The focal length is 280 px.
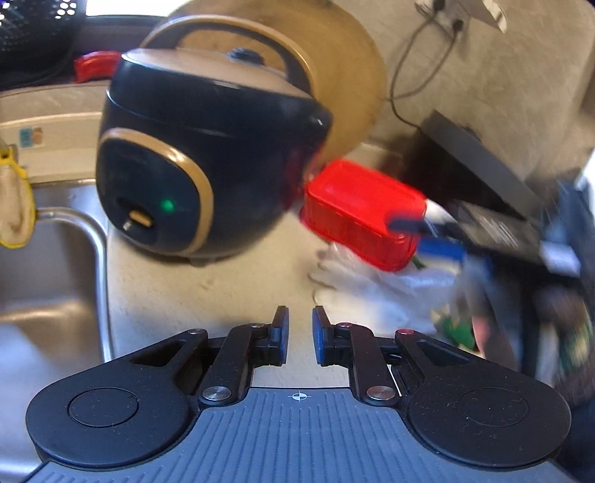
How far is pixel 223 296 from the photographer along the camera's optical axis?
10.61 inches

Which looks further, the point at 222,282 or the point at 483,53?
the point at 483,53

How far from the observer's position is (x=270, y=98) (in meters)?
0.167

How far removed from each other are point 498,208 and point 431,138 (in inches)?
8.23

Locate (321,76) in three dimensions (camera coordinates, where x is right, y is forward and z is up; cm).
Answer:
(3.6, 38.7, 27.6)

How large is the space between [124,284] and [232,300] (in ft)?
0.376

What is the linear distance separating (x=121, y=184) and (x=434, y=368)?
225 mm

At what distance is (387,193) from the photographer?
14.22 inches

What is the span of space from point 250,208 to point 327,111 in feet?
0.381

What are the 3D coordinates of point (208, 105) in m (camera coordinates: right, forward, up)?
(-0.058, 0.152, 0.089)

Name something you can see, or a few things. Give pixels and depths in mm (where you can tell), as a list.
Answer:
- green wrapper [459,330]: 325 mm
- red plastic container [362,213]: 350 mm
- round wooden board [334,74]: 392 mm
- clear plastic bag [431,282]
- steel sink [44,268]
- dark appliance [479,156]: 429 mm

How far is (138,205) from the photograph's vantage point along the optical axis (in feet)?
0.643

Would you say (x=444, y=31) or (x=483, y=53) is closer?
(x=444, y=31)

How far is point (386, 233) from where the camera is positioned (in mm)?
325

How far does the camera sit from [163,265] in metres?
0.267

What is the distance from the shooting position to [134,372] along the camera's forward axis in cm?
6.0

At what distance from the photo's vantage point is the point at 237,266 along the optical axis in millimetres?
306

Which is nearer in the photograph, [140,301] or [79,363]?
[140,301]
